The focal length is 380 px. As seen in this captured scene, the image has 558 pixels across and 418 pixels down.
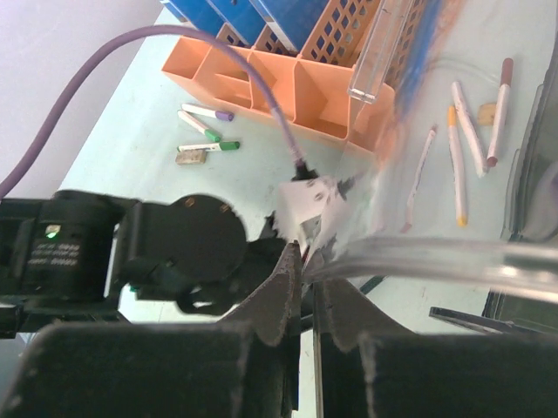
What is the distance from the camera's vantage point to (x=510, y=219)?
1.126 ft

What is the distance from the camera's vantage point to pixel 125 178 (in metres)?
0.696

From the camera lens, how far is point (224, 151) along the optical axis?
58.6 cm

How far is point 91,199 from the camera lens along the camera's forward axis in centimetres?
28.2

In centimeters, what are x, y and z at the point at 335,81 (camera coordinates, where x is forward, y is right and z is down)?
(44.2, 6.7, -15.2)

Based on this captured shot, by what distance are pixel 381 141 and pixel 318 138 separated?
0.080 metres

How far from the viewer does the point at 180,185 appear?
615mm

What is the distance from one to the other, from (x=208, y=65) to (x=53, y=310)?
392 millimetres

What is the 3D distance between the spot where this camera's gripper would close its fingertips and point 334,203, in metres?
0.145

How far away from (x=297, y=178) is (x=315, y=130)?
0.162 metres

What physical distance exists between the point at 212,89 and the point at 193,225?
0.367 m

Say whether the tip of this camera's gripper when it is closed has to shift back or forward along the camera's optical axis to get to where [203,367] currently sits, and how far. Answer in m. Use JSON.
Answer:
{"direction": "back", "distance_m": 0.117}

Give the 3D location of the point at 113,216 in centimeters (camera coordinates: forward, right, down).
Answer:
(28.1, -11.8, 0.5)

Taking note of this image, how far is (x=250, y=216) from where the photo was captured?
0.519 metres

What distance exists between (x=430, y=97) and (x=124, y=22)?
28.88 inches

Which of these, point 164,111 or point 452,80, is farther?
point 164,111

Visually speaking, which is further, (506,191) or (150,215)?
(506,191)

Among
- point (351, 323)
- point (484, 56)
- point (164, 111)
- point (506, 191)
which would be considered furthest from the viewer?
point (164, 111)

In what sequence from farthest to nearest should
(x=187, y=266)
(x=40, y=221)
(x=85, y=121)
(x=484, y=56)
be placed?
(x=85, y=121), (x=484, y=56), (x=40, y=221), (x=187, y=266)

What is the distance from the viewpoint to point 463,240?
1.177 ft

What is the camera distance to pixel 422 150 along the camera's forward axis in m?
0.417

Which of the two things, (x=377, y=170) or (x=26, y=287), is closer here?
(x=26, y=287)

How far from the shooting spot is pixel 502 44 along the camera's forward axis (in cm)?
40.4

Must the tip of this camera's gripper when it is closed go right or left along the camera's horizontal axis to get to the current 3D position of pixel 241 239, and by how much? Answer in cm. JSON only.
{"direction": "left", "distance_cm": 3.6}

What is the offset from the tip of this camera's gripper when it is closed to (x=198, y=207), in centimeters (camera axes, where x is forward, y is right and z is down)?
(10.5, -6.4, -1.8)

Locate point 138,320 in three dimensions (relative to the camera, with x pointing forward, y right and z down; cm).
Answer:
(57.0, -20.5, 16.3)

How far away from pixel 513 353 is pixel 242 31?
547 mm
